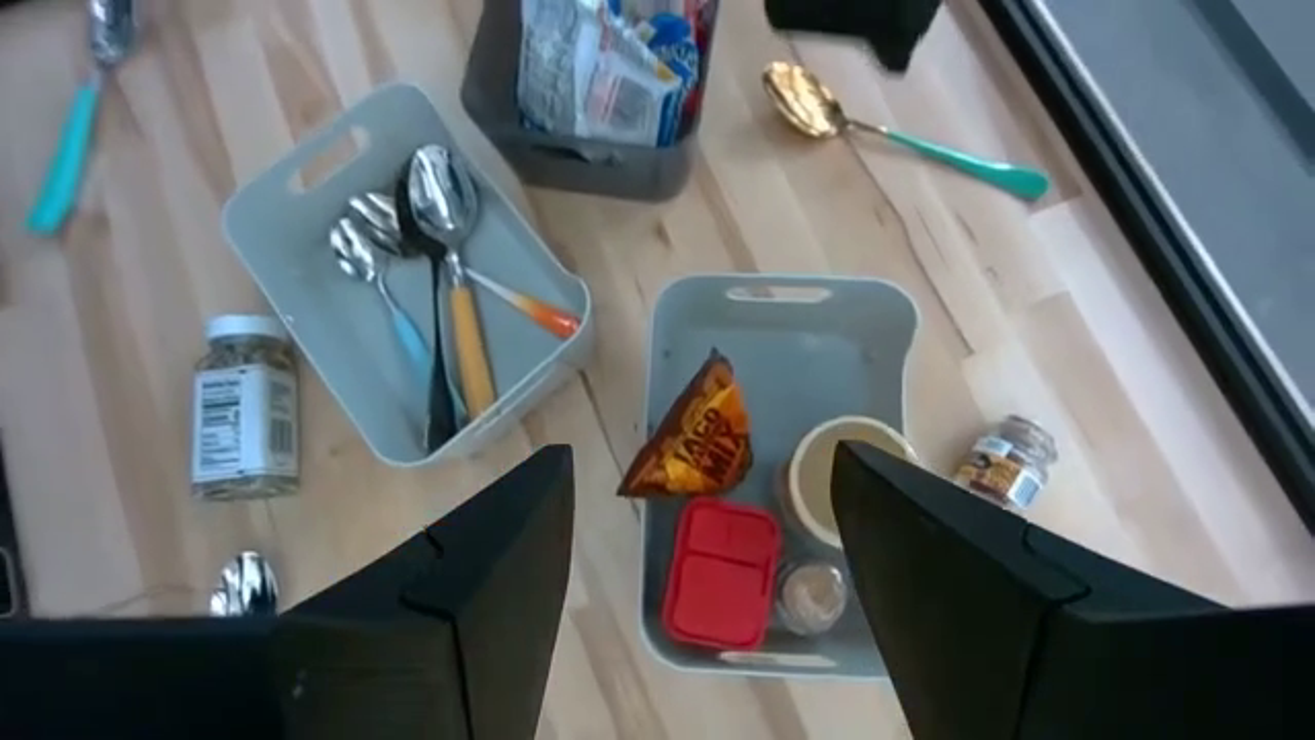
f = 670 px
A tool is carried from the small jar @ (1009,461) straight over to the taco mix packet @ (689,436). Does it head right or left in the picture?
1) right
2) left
2
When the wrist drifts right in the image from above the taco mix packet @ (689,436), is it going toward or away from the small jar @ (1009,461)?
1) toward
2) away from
1
